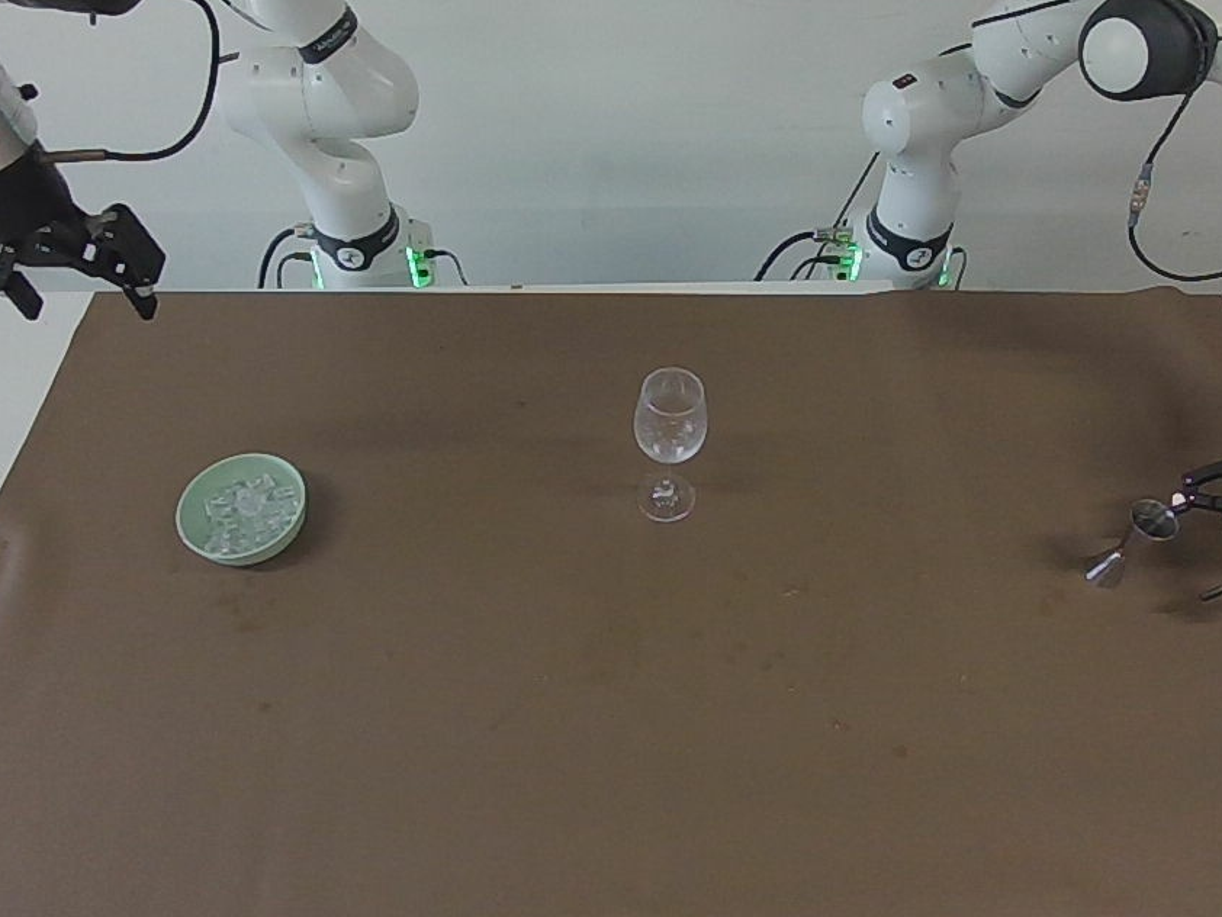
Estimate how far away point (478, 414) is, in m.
1.12
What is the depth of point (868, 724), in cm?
89.7
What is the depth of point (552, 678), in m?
0.92
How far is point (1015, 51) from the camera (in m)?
0.98
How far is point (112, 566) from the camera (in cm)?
98.2
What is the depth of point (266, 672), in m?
0.92
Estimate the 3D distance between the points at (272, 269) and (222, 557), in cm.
64.0
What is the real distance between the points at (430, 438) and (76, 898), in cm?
57.1
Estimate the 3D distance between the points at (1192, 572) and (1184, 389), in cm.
28.5
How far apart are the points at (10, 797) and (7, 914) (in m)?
0.11
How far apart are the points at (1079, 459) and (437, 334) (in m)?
0.83
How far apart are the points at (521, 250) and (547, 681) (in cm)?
127.0
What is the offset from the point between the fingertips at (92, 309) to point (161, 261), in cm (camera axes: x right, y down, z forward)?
8.2, -2.8, -4.7
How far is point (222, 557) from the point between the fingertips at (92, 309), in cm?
33.2
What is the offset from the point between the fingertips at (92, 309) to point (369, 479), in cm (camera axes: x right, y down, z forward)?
12.5, 14.3, 33.3
